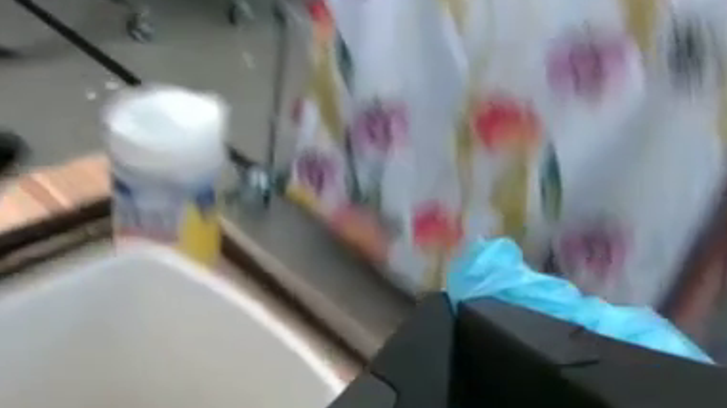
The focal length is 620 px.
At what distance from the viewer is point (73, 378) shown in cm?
32.5

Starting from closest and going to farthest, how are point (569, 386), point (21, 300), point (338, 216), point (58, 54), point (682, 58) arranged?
point (569, 386), point (21, 300), point (682, 58), point (338, 216), point (58, 54)

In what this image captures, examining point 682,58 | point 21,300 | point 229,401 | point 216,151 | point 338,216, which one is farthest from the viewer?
point 338,216

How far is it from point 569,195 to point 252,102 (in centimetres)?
176.6

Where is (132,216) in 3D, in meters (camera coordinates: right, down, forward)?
(-0.220, 0.012, 0.600)

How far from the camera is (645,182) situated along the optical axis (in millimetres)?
1158

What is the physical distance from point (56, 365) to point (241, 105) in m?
2.449

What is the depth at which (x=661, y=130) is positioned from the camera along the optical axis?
110.8 cm

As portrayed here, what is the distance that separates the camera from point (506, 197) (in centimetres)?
139.2

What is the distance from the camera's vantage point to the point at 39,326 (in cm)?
30.2

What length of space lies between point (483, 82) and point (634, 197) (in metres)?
0.394

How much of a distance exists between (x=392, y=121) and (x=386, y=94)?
6.7cm

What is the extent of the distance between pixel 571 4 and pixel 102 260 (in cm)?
105.7

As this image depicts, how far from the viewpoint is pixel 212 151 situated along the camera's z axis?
23.19 inches

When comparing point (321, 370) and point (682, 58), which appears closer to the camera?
point (321, 370)

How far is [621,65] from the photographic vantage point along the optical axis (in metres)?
1.117

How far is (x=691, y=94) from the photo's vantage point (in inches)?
41.29

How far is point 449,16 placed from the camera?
4.352 feet

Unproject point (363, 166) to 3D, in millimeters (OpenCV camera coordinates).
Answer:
(2, -100, 1668)

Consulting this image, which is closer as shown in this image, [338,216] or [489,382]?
[489,382]

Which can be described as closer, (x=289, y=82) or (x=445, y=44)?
(x=445, y=44)

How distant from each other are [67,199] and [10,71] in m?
2.169

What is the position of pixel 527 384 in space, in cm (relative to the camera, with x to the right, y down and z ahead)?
(1.9, 2.1, 7.1)
